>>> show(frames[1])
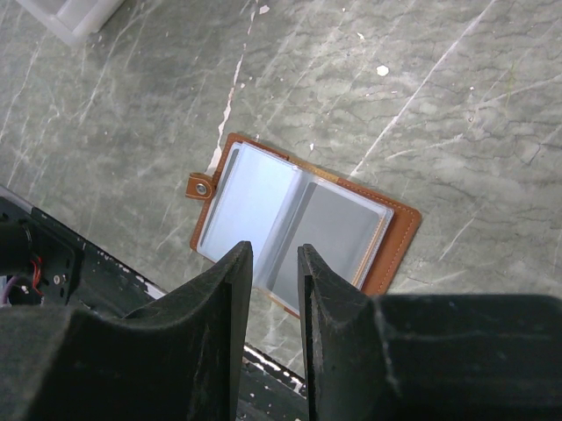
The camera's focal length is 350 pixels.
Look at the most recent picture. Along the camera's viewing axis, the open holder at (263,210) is 10.1 inches out.
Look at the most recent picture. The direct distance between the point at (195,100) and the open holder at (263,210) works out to 4.9 inches.
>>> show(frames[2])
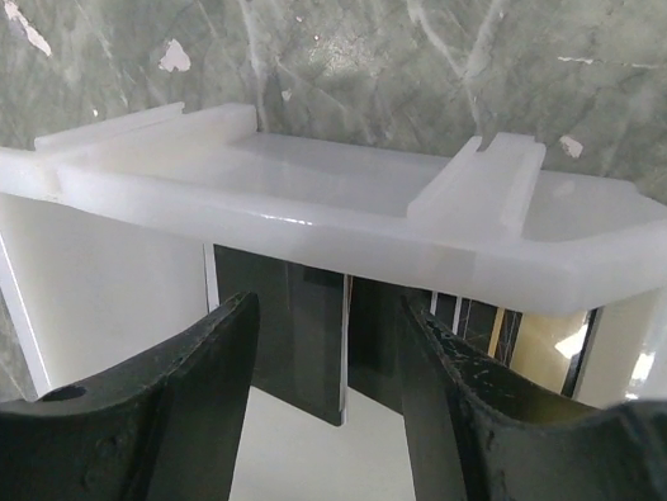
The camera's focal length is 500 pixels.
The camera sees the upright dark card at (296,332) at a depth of 6.6 inches.
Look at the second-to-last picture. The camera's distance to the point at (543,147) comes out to 7.3 inches.
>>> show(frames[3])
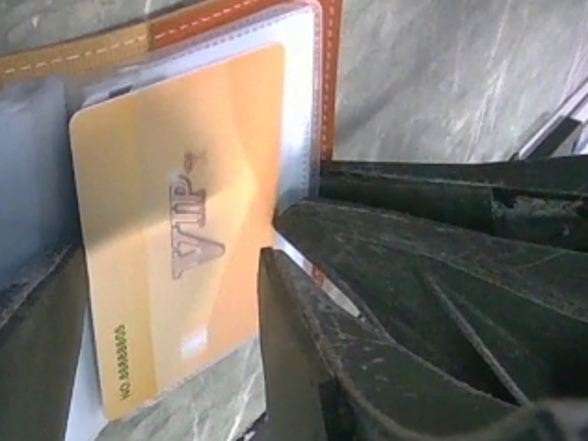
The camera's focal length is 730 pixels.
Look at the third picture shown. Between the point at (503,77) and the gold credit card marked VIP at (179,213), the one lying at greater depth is the point at (503,77).
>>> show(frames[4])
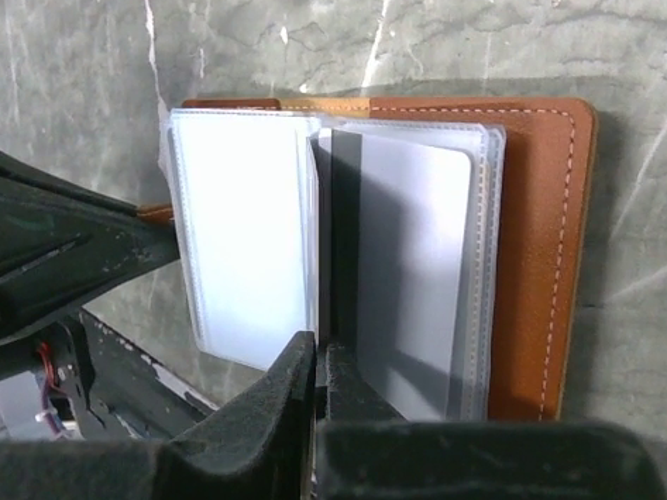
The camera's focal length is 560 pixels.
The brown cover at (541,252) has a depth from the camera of 4.9 inches.
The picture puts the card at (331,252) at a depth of 6.4 inches.
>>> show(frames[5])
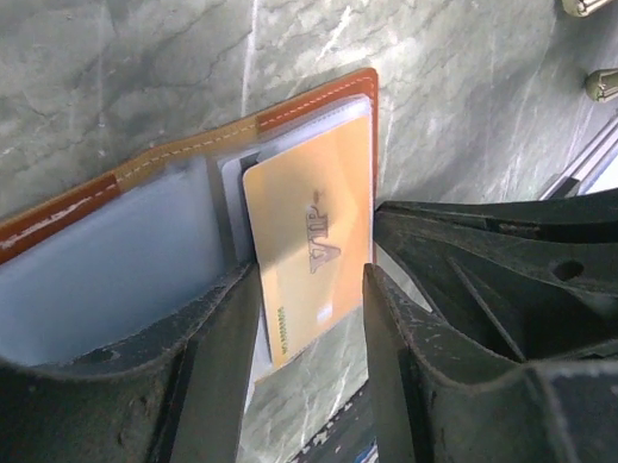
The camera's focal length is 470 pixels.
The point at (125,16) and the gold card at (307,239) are 3.4 inches apart.
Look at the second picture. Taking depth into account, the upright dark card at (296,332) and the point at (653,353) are 4.0 inches apart.
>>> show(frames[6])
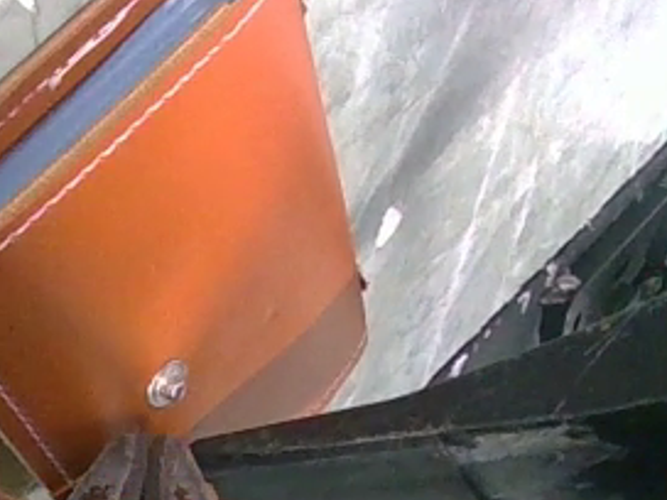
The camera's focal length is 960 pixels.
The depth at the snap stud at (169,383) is 6.0 inches.
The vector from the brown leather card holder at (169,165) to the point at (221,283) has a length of 1.2 inches.
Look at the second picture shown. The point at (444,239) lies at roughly 3.0 inches from the camera.
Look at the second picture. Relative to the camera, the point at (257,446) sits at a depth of 7.0 inches.
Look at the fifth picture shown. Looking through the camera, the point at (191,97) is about 4.8 inches away.
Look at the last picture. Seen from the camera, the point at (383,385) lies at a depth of 10.6 inches.
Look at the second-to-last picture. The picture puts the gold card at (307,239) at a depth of 6.4 inches.
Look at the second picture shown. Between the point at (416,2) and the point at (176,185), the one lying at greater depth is the point at (416,2).
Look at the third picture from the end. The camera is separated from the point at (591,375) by 5.0 inches.
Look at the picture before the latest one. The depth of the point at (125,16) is 4.1 inches.
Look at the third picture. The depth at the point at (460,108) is 12.7 inches.
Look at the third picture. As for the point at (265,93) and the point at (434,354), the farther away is the point at (434,354).
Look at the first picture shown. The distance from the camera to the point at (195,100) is 11.9 inches.
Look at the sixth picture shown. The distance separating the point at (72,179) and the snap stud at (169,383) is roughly 1.9 inches.
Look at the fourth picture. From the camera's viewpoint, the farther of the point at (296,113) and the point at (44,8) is the point at (44,8).
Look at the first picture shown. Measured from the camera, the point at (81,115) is 14.9 inches away.
